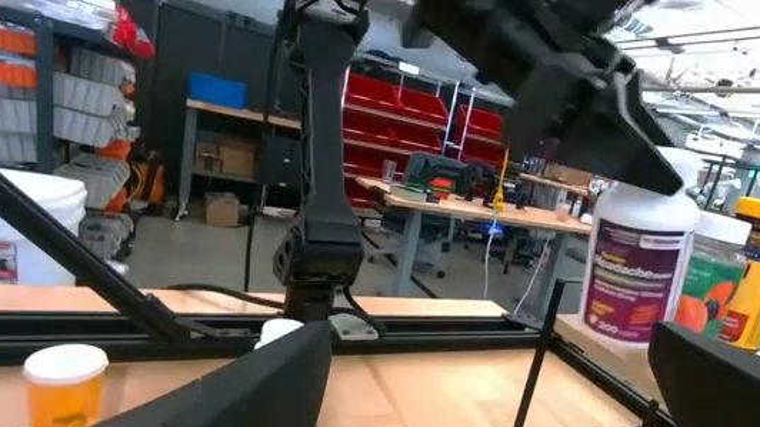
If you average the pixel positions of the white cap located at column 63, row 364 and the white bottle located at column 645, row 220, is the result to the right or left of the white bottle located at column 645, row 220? Left
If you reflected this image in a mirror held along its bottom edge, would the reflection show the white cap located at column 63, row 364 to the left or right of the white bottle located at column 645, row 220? Left
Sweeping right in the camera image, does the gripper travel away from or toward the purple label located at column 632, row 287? Toward
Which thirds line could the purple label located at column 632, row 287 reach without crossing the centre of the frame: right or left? Right
